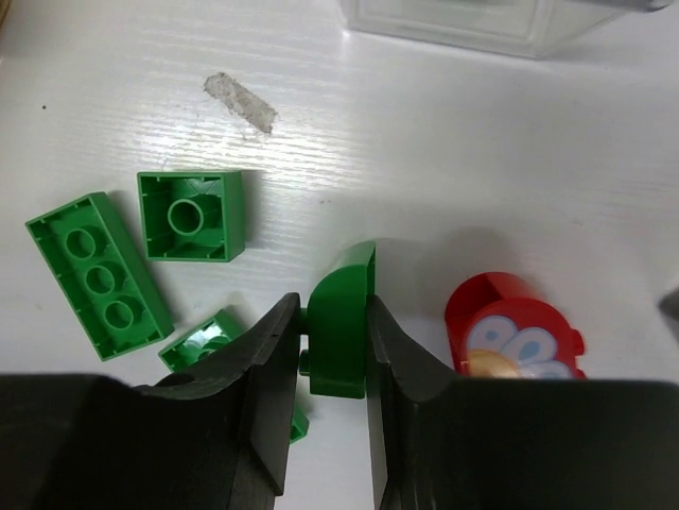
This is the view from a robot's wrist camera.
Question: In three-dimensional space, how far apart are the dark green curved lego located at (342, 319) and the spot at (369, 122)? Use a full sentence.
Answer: A straight line from the dark green curved lego located at (342, 319) to the spot at (369, 122) would be 73 mm long.

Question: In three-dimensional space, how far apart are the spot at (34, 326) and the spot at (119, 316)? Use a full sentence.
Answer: A straight line from the spot at (34, 326) to the spot at (119, 316) would be 48 mm long.

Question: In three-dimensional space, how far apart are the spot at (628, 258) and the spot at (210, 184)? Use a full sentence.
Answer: A straight line from the spot at (628, 258) to the spot at (210, 184) would be 161 mm long.

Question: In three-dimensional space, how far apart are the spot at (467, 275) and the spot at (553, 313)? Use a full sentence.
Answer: A straight line from the spot at (467, 275) to the spot at (553, 313) would be 38 mm long.

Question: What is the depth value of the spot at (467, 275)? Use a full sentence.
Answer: The camera sees the spot at (467, 275) at a depth of 165 mm.

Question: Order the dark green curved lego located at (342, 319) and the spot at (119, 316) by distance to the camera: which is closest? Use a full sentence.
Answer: When the dark green curved lego located at (342, 319) and the spot at (119, 316) are compared by distance to the camera, the closer is the dark green curved lego located at (342, 319).

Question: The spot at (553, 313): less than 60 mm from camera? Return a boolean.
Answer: False

